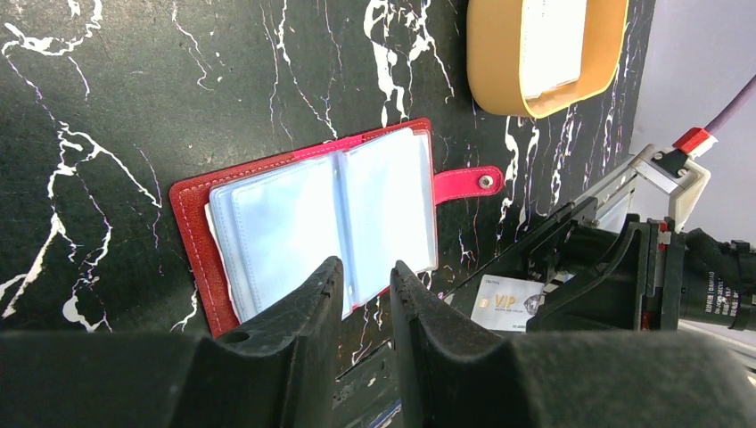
<question>Do the jaws appear to the right of the pale credit card near x=507, y=300? Answer in JSON.</question>
<answer>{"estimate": false}</answer>
<question>Is the red card holder near x=471, y=182 over to the right of my hand? Answer in JSON.</question>
<answer>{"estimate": true}</answer>
<question>From the pale credit card near x=507, y=300, is the red card holder near x=471, y=182 down or up in the frame? Answer in JSON.</question>
<answer>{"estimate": "up"}</answer>
